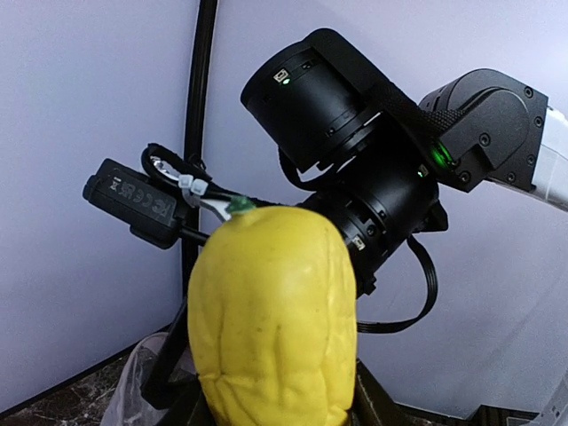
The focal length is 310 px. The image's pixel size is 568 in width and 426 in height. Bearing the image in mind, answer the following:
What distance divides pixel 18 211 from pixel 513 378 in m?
0.92

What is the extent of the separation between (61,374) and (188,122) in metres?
0.60

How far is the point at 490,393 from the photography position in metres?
0.43

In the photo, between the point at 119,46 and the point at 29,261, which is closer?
the point at 29,261

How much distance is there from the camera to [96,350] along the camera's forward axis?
1.662 feet

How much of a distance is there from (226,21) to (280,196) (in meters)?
0.42

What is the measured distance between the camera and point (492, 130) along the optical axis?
0.11m

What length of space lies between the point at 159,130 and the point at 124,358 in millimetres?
482

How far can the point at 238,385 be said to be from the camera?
0.200ft

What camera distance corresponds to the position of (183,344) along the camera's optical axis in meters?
0.14

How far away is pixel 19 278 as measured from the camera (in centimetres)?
36.3

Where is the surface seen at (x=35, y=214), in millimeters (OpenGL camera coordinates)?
(-388, 0, -383)

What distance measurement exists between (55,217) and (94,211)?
0.08 meters

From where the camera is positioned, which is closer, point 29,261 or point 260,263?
point 260,263

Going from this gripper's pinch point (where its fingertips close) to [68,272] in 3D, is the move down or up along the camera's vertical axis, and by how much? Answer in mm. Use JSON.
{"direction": "down", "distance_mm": 51}

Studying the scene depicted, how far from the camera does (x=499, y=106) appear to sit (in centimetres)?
11.1

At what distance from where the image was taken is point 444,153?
0.423ft

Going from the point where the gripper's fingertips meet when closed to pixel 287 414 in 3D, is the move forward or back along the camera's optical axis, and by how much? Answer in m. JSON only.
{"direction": "back", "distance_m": 0.034}

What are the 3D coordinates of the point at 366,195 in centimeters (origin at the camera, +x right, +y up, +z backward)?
(4.5, 0.9, -14.8)

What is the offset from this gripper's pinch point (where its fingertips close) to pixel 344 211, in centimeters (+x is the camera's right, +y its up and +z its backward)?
(3.1, 5.5, -5.4)

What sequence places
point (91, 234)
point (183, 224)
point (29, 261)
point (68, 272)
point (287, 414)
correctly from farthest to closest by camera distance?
point (91, 234)
point (68, 272)
point (29, 261)
point (183, 224)
point (287, 414)

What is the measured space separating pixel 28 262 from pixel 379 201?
51.9cm

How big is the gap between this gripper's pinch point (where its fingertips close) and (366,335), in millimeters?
522

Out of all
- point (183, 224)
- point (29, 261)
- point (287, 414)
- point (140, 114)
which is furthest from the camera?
point (140, 114)

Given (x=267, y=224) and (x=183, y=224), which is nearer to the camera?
(x=267, y=224)

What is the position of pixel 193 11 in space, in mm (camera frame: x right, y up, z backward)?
(-191, 464, -575)

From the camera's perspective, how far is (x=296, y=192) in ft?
1.91
